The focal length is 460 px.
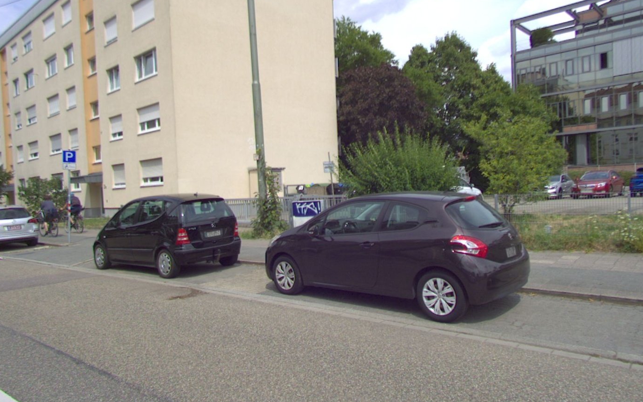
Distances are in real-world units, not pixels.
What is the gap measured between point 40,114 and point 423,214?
38099mm

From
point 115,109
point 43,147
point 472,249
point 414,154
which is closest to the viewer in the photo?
point 472,249

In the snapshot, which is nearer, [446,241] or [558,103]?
[446,241]

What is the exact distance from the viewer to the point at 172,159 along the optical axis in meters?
22.9

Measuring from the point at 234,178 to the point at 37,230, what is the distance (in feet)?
35.3

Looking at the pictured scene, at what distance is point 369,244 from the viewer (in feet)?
19.6

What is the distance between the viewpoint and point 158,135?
2371cm

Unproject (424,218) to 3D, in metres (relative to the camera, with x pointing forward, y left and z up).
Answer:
(5.48, -1.21, -0.21)

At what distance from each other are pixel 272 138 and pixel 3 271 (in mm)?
18147

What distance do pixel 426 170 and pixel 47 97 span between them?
31.8 m

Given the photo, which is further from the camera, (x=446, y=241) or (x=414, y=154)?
(x=414, y=154)

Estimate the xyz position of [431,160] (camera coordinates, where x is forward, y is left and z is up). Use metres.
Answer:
(13.68, -3.24, 1.15)

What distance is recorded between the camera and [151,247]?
903 cm

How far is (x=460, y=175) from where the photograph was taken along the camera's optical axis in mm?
14285

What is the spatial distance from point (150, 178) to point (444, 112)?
27963 mm

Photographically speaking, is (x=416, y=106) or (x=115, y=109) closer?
(x=115, y=109)

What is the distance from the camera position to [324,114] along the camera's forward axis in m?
30.8

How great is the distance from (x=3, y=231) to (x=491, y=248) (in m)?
15.9

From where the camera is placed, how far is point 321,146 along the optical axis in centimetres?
3060

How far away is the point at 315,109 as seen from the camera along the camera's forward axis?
30.2 meters

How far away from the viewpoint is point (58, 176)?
33746 millimetres

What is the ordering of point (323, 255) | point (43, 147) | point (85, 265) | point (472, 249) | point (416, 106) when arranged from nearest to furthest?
point (472, 249), point (323, 255), point (85, 265), point (416, 106), point (43, 147)

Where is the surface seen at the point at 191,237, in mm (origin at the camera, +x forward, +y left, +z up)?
(8747, 2465, -670)
